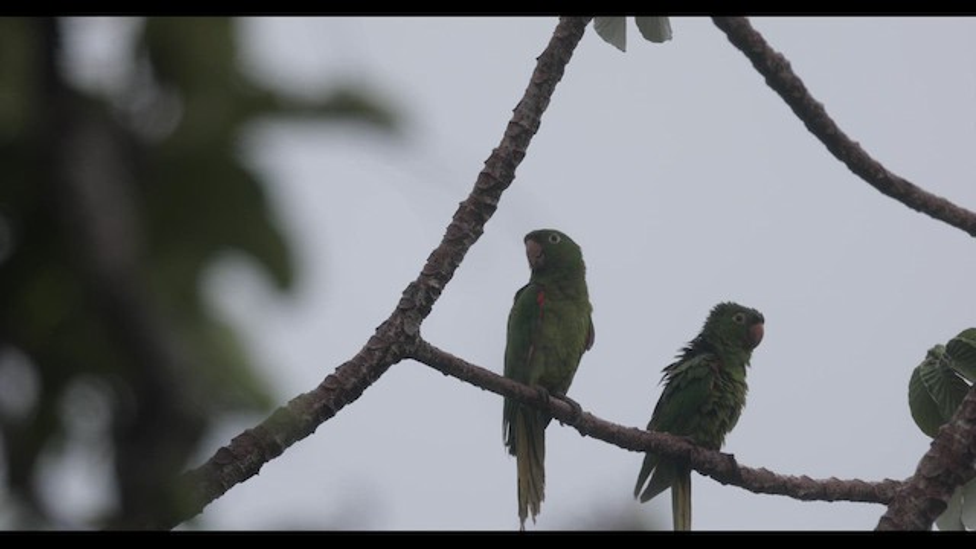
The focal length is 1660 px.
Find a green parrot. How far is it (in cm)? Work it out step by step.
Position in the image: (545, 351)
Edges: (520, 525), (560, 232)
Size in the image = √((560 - 520)² + (525 - 232)²) = 296 px
Actual size ≈ 32.6 cm
Depth = focal length × actual size / size in the image = 1660 × 32.6 / 296 = 182.8 cm
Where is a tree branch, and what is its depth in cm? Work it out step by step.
Position in the image: (401, 314)
Edges: (173, 525), (584, 22)
Size in the image = √((584 - 173)² + (525 - 22)²) = 650 px
Actual size ≈ 58.8 cm
Depth = focal length × actual size / size in the image = 1660 × 58.8 / 650 = 150.2 cm
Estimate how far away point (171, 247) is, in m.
0.798
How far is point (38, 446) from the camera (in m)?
0.806
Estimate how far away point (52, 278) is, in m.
0.791
